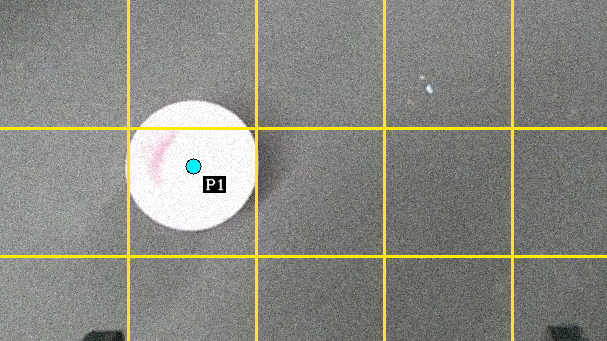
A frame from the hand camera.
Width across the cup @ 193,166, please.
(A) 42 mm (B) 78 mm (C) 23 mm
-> B
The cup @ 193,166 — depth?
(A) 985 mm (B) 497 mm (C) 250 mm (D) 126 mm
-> B
